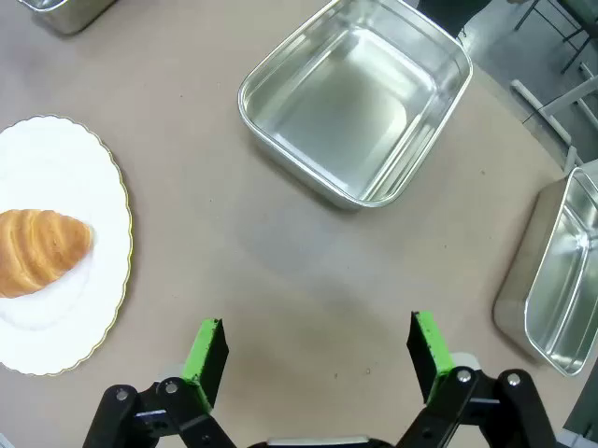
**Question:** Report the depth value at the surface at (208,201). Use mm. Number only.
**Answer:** 249

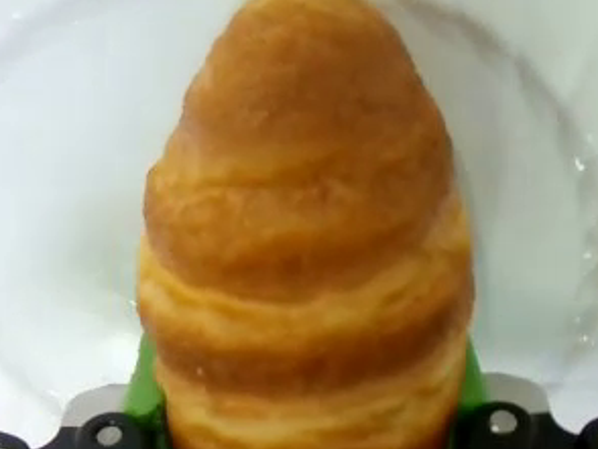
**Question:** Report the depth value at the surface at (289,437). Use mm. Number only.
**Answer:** 103

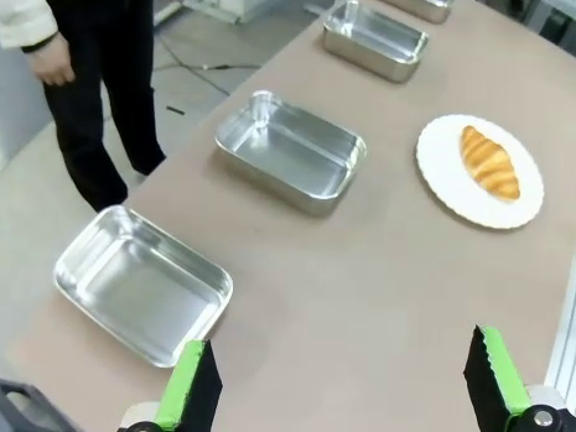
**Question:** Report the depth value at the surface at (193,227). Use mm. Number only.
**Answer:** 564

